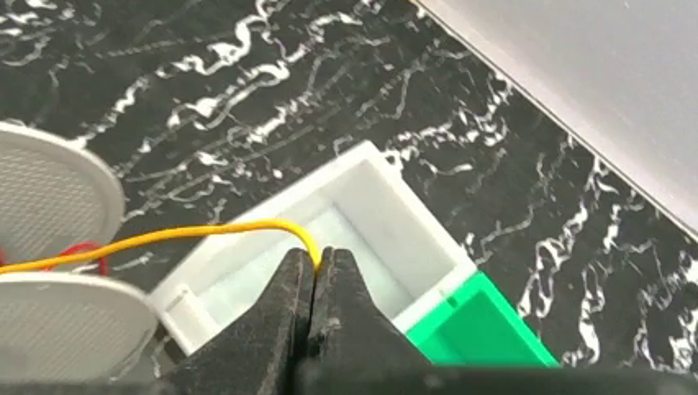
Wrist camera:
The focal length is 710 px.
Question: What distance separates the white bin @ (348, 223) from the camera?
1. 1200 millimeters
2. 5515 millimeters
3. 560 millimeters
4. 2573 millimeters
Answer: 3

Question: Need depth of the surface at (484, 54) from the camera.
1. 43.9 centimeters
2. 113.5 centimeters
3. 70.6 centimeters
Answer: 3

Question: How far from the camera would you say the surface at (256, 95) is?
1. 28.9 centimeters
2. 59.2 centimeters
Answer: 2

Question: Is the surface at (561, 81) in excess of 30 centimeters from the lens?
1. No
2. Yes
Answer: 2

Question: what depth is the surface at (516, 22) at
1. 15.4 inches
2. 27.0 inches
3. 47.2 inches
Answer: 2

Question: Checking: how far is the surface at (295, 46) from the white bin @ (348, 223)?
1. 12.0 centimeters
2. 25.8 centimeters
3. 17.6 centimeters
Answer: 3

